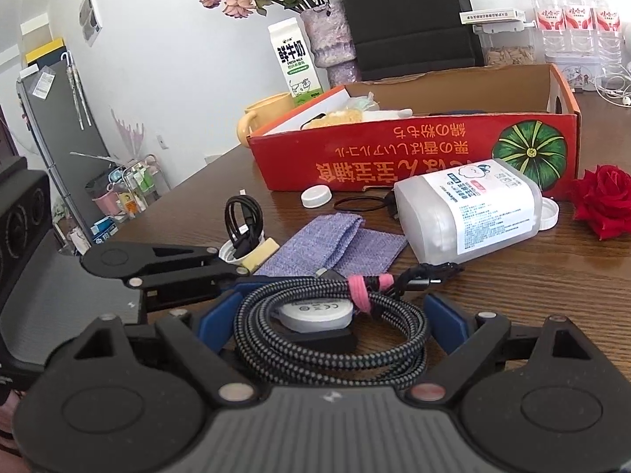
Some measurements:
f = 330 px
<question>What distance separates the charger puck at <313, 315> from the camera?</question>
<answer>Approx. 14.5 centimeters</answer>
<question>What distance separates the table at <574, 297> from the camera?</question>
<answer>Approx. 14.2 centimeters</answer>
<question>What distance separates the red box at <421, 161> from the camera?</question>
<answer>Approx. 26.1 centimeters</answer>
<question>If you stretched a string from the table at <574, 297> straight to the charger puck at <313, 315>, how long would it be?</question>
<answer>Approx. 14.3 centimeters</answer>
